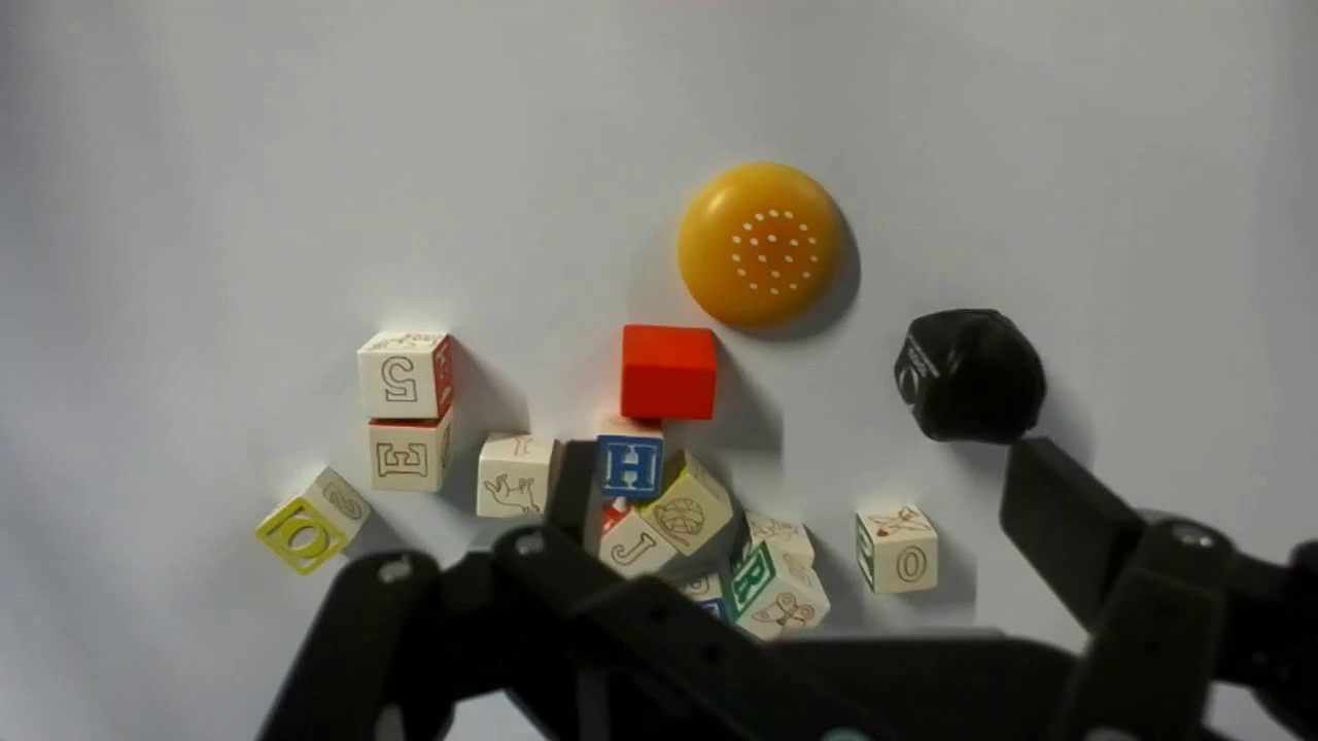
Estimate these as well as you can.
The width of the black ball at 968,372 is 5.9 cm.
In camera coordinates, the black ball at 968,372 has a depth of 30.1 cm.
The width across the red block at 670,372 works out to 3.9 cm.
